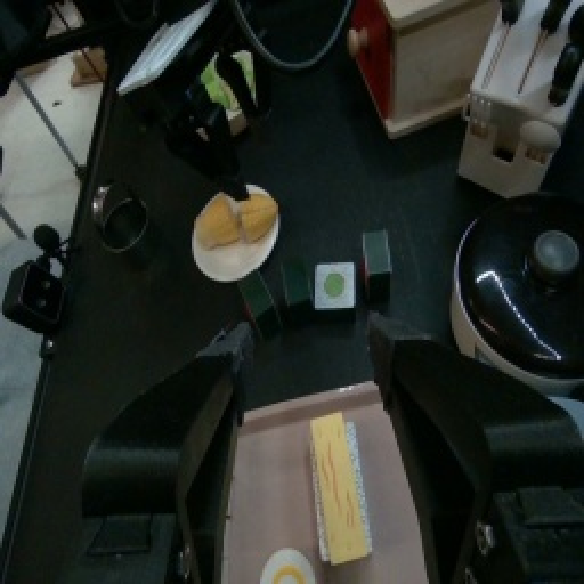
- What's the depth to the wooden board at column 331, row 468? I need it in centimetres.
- Its depth is about 25.3 centimetres.
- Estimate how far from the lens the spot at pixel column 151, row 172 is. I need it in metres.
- 0.473 metres, roughly.
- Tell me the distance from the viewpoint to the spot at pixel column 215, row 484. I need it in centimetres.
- Estimated at 10.7 centimetres.
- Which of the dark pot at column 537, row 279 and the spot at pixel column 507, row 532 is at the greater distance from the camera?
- Farther: the dark pot at column 537, row 279
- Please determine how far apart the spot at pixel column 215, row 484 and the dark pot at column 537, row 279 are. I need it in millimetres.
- approx 234 millimetres
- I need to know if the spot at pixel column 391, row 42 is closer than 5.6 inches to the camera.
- Nope
